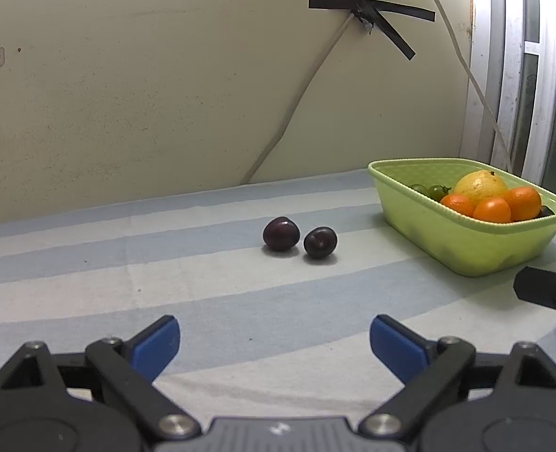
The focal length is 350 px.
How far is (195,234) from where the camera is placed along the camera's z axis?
1.030ft

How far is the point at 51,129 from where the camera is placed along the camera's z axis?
0.35 metres

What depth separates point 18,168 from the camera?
34.5 cm

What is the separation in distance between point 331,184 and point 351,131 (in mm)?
105

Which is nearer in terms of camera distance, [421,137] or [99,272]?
[99,272]

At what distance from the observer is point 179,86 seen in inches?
15.29

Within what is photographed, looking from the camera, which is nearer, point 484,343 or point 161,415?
point 161,415

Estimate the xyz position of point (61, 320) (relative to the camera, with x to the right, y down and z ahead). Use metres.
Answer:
(-0.145, 0.062, 0.194)

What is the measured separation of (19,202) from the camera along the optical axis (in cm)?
36.1

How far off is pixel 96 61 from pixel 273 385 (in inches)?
15.27

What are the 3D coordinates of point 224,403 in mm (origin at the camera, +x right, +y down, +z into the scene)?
(-26, 84, 149)

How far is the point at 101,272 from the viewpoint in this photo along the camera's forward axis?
249 mm

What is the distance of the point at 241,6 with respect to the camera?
37.0 cm

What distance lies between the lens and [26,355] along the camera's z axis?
0.07 m

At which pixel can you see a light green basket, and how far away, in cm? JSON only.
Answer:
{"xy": [500, 240], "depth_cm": 21.0}

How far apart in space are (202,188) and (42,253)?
23.0 centimetres

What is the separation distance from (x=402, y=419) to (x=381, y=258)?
8.74 inches

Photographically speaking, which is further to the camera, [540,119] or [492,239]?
[540,119]

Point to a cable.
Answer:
[294,104]
